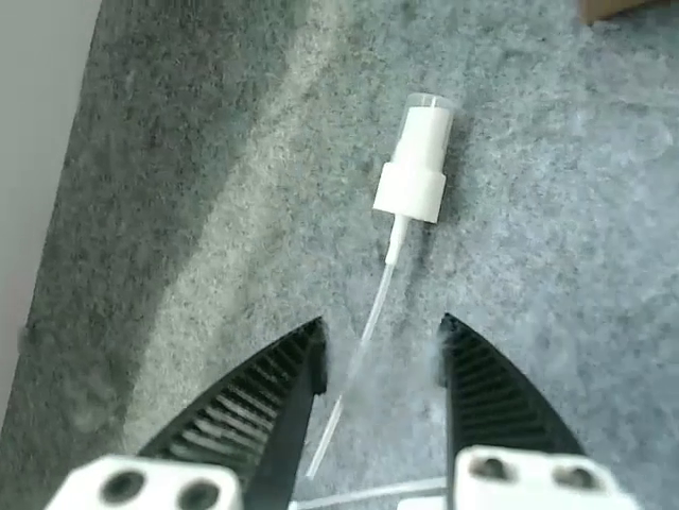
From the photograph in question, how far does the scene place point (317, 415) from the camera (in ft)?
0.668

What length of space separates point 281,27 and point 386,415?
16.5cm

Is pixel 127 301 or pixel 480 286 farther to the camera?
pixel 127 301

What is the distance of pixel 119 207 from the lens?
25.6 centimetres

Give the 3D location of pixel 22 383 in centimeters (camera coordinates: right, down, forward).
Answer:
(-20.3, 8.3, 30.8)

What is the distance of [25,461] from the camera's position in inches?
12.27

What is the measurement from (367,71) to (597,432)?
0.490 feet

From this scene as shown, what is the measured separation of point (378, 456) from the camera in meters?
0.191

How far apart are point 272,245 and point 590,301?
12.5cm

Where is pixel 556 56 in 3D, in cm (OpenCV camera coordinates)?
(7.0, -6.3, 15.5)

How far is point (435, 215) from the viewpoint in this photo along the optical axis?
0.528 ft

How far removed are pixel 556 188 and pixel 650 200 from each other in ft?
0.086

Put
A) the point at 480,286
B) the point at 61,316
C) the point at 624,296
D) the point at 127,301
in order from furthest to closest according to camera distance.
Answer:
1. the point at 61,316
2. the point at 127,301
3. the point at 480,286
4. the point at 624,296

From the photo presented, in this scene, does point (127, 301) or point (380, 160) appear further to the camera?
point (127, 301)

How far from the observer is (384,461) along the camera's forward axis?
0.621ft

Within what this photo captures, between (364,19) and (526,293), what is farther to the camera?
(364,19)

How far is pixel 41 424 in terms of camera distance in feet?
0.986

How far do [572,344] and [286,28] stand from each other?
0.538 ft

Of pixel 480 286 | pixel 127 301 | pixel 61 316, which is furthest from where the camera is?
pixel 61 316

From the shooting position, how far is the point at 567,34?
0.153 metres

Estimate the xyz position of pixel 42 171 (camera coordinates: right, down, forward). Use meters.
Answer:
(-0.168, -0.046, 0.272)

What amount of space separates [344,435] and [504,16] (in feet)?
0.547

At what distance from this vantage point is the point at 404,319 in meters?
0.183
